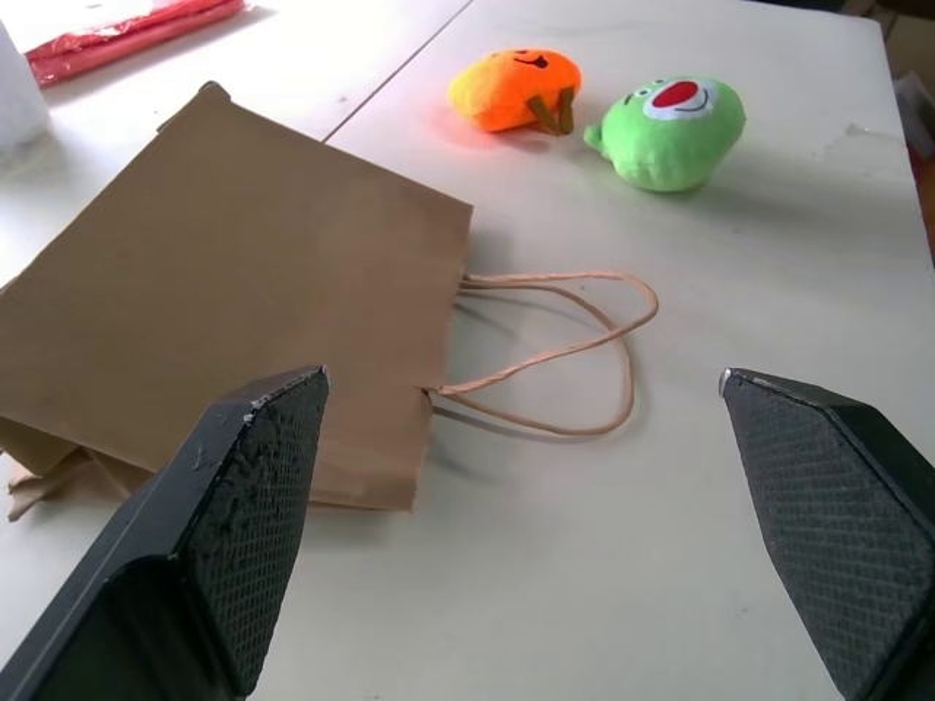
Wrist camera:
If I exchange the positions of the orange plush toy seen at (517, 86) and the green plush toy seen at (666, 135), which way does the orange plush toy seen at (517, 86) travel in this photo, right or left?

right

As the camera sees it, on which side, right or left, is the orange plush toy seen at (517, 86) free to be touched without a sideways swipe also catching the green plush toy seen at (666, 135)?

left

